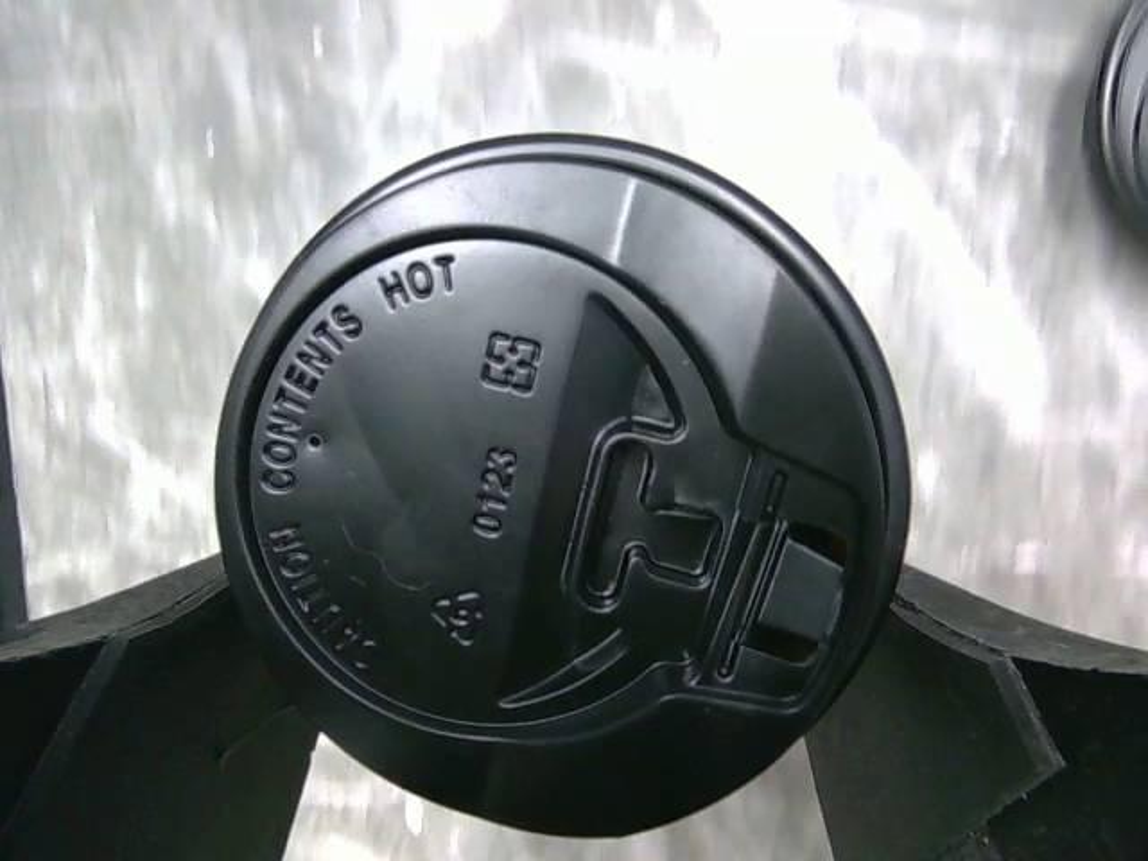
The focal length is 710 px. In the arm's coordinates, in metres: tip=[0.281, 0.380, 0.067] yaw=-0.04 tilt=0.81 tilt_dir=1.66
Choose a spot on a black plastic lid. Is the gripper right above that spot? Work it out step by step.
Black plastic lid: pixel (564, 476)
Going straight down, the gripper lands at: (562, 514)
Offset right in the image ≈ 0.013 m
Offset up in the image ≈ 0.019 m
Image right, in the arm's axes = (cos(yaw), sin(yaw)) = (cos(-0.04), sin(-0.04)) = (0.999, -0.040)
Image up, in the arm's axes = (-sin(yaw), cos(yaw)) = (0.040, 0.999)
Move = offset right · image right + offset up · image up = 0.013 · (0.999, -0.040) + 0.019 · (0.040, 0.999) = (0.014, 0.018) m
Target = tip + move = (0.281, 0.380) + (0.014, 0.018) = (0.295, 0.398) m
Length of the move = √(0.014² + 0.018²) = 0.023 m
Lined up (within 0.02 m)? 0.023 ≥ 0.02, so no
